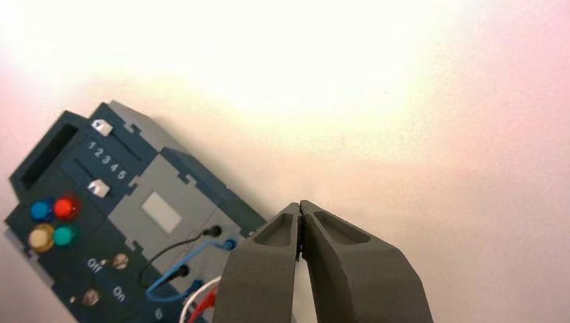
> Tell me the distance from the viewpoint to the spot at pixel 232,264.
7.5 cm
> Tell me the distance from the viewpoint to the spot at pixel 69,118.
37.1 cm
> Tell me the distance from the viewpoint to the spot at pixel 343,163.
39.1 cm
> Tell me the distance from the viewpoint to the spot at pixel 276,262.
7.7 cm
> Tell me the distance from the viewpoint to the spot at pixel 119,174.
34.5 cm
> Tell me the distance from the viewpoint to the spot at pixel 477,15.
39.0 cm
